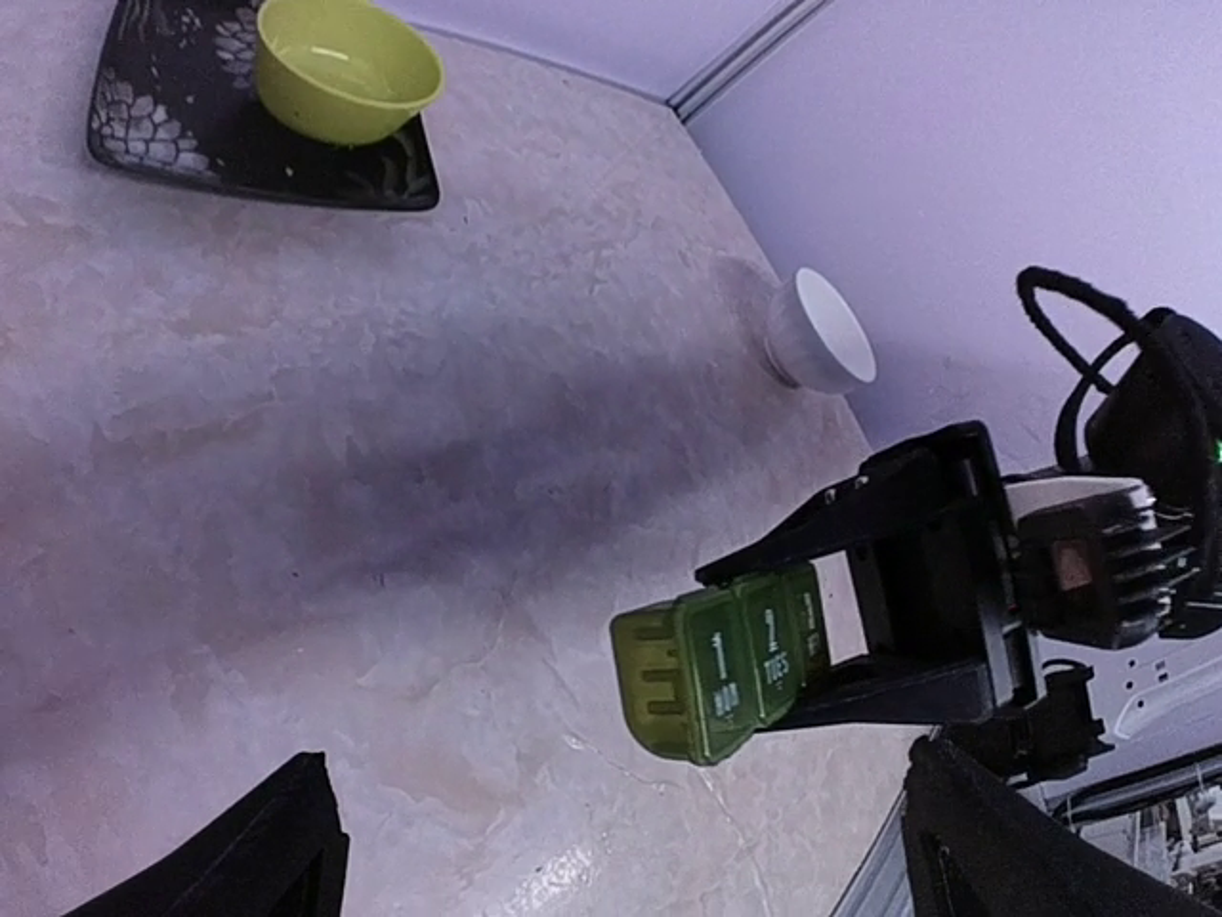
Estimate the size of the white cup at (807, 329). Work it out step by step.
Real span: about 10.3 cm
Opposite edges: (783, 288), (843, 392)
Span in pixels = sqrt((843 - 783)^2 + (392 - 288)^2) = 120 px
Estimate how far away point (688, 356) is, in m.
0.49
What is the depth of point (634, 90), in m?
0.72
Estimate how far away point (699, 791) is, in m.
0.32
